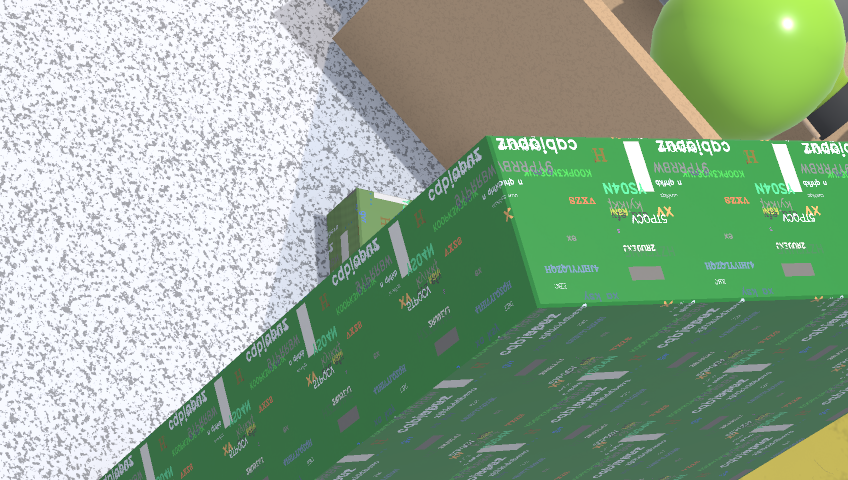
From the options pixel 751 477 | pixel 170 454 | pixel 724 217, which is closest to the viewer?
pixel 724 217

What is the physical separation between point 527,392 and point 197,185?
0.28 m

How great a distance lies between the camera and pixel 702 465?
34.23 inches

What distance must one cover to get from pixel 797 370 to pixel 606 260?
128mm

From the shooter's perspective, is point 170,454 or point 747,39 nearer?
point 170,454

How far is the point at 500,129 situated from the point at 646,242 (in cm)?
32.4

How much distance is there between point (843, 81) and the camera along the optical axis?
3.727 ft

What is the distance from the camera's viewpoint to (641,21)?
114.7 centimetres

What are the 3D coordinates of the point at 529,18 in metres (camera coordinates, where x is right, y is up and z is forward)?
(0.041, 0.087, 0.979)

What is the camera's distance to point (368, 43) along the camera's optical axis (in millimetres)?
1036

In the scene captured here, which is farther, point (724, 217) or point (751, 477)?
point (751, 477)

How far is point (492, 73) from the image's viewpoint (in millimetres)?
1005

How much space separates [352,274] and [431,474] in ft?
0.27

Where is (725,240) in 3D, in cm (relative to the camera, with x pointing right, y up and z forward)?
(8.6, 0.0, 71.5)

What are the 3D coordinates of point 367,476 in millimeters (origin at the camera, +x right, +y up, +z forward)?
(-18, -73, 773)

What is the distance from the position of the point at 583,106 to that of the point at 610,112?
12mm

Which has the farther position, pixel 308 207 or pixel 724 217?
pixel 308 207

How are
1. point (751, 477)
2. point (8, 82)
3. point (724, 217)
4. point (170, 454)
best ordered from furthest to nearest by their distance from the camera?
point (751, 477), point (8, 82), point (170, 454), point (724, 217)

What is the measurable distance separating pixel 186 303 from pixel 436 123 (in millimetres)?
148

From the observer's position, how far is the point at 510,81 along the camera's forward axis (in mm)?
1001

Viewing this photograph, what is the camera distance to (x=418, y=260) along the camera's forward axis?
71.4cm

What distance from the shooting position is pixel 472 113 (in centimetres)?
102.2

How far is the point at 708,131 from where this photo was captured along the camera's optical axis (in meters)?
0.96
